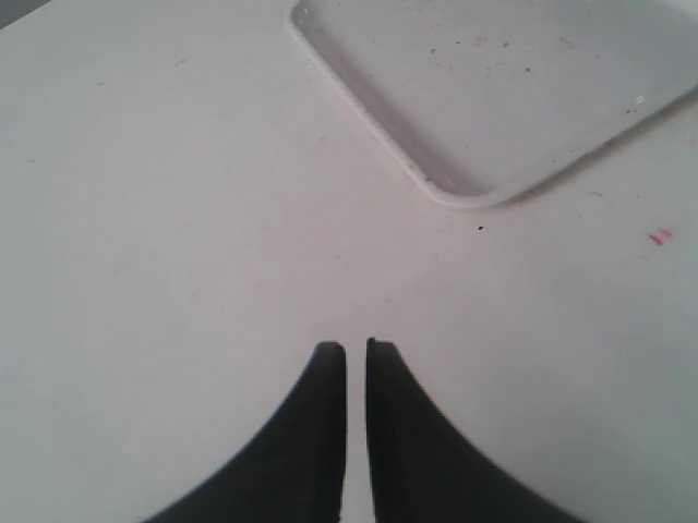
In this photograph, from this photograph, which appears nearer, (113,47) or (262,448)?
(262,448)

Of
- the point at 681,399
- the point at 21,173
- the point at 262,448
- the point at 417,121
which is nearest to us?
the point at 262,448

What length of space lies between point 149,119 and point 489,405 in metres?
0.35

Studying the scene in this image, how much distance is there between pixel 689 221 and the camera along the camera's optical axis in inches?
11.58

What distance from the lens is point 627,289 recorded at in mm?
281

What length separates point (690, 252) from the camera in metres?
0.28

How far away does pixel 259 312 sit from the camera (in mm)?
323

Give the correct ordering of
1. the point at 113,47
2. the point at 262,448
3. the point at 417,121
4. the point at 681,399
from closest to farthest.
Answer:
1. the point at 262,448
2. the point at 681,399
3. the point at 417,121
4. the point at 113,47

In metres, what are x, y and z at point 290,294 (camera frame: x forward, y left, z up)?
(0.325, 0.034, -0.035)

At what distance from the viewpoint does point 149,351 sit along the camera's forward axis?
32.8 cm

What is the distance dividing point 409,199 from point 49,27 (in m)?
0.46

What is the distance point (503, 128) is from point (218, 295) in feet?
0.71

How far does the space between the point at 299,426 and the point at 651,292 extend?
0.25 m

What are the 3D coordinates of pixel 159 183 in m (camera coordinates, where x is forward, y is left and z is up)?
(0.405, 0.141, 0.040)

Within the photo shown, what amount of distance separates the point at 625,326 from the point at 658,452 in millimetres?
60

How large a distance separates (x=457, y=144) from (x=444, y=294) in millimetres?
113

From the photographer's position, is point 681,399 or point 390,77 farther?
point 390,77

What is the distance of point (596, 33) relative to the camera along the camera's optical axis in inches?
15.00

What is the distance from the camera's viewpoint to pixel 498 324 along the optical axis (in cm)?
28.5

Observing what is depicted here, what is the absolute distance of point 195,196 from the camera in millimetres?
388

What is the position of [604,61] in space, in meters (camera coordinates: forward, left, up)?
(0.365, -0.173, 0.118)

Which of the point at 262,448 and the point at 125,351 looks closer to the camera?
the point at 262,448

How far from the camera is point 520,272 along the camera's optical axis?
29.9cm
